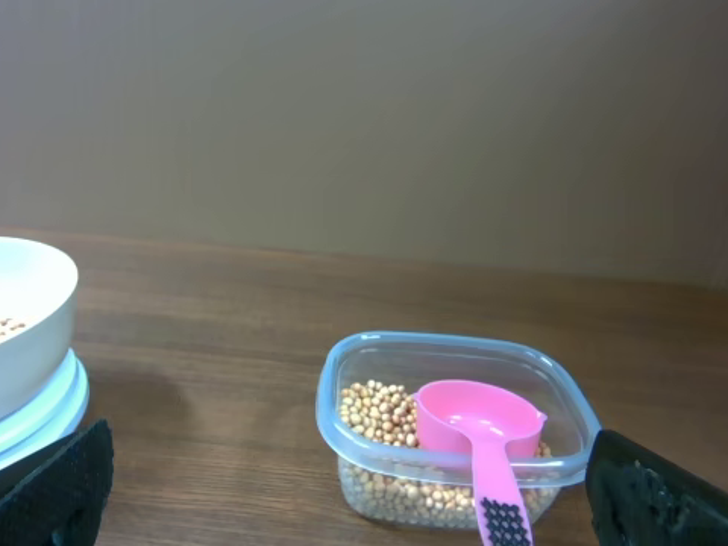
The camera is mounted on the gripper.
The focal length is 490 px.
Calculate the distance from the spot at (x=395, y=285) to the spot at (x=208, y=293). (in m) A rough figure will do.
0.21 m.
Is the spot at (x=452, y=176) more than 0.3 m from where the picture was taken? Write 1 for yes and 0 for no.
1
how far away is the spot at (x=50, y=128) from the camera in this shot
(in m) A rough figure will do.
0.56 m.
